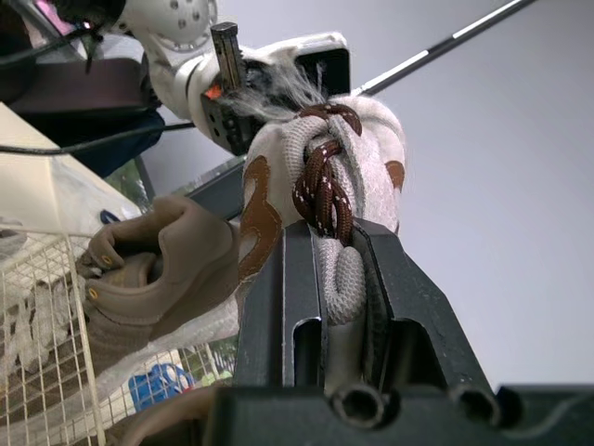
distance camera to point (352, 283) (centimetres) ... 7
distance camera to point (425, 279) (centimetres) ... 7
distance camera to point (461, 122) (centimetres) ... 94
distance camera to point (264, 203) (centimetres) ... 11
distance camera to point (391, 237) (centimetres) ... 8
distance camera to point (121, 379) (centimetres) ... 28
